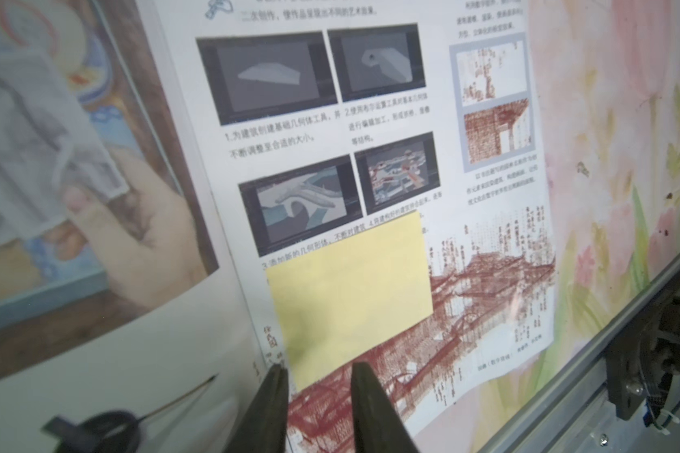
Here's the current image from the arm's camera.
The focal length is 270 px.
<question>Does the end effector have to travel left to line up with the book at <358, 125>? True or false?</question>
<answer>False.</answer>
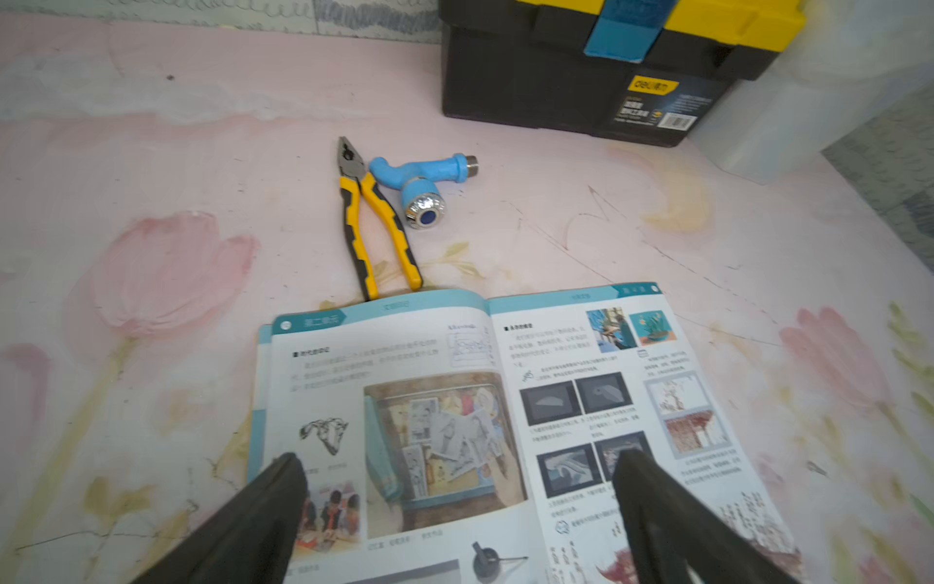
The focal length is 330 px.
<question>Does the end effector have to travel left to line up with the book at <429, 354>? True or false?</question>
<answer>True.</answer>
